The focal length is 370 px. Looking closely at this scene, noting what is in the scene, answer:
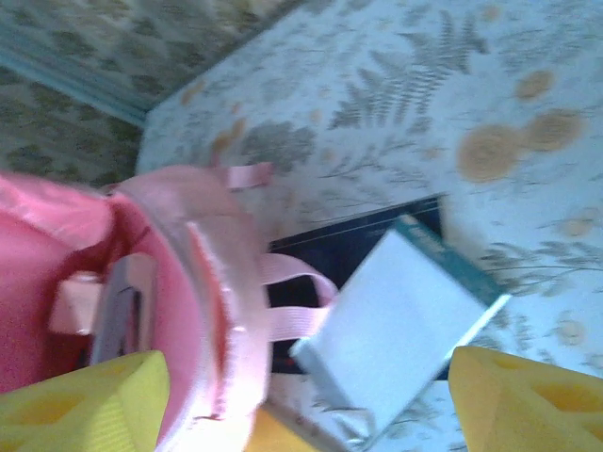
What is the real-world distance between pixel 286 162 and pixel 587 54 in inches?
10.75

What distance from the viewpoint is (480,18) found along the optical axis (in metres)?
0.297

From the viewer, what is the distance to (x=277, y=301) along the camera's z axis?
33.6 cm

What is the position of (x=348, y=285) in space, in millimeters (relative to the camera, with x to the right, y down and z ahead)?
(35, 48, 296)

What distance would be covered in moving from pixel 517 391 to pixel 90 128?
83.9cm

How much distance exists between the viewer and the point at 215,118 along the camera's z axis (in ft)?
1.815

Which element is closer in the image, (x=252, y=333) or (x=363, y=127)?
(x=252, y=333)

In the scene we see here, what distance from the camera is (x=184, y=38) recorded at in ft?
1.973

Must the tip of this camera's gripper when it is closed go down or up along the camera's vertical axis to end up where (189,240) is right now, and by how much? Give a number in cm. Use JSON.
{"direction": "up", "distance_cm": 2.6}

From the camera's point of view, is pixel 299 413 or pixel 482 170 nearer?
pixel 482 170

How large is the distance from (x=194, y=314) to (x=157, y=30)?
54.8 cm

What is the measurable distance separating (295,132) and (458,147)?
0.631 ft

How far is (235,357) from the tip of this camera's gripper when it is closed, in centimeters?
14.5

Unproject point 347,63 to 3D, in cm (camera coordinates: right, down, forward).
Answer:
(4.6, -17.2, 38.9)

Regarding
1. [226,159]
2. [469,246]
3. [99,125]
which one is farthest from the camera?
[99,125]

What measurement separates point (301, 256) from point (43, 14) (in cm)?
58.9

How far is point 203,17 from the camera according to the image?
55.8cm

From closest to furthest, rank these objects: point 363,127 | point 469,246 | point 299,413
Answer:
1. point 469,246
2. point 299,413
3. point 363,127

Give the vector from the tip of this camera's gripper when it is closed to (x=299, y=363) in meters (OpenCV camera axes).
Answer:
(-0.006, 0.083, 0.224)

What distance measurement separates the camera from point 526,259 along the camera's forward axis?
23.3 cm

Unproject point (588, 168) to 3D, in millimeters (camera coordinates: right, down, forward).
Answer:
(174, -35, 223)

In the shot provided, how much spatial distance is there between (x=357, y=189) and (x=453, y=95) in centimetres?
11.1

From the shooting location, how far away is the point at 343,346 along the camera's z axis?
0.938ft

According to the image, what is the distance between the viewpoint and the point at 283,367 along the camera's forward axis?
331 mm

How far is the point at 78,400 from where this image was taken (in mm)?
68

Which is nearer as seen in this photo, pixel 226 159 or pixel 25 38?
pixel 226 159

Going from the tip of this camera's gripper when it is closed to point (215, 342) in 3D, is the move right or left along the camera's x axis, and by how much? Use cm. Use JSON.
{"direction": "left", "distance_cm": 5.5}
